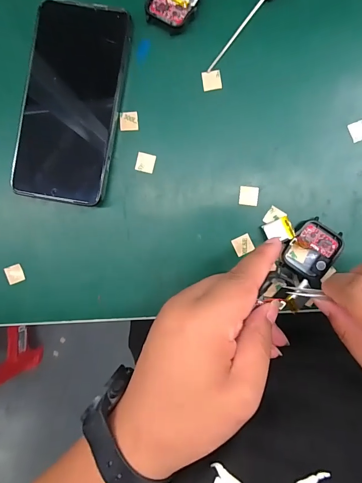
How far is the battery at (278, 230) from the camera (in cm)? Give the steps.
Endpoints: (265, 235), (291, 225)
True size ≈ 2.3 cm
Size in the image = sqrt((291 - 265)^2 + (235 - 225)^2) = 28 px
Focal length ≈ 320 px
Depth = focal length * true size / size in the image = 320 * 2.3 / 28 = 26.3 cm
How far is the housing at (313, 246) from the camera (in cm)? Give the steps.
Endpoints: (327, 228), (300, 274)
True size ≈ 4.4 cm
Size in the image = sqrt((327 - 300)^2 + (274 - 228)^2) = 53 px
Depth = focal length * true size / size in the image = 320 * 4.4 / 53 = 26.6 cm
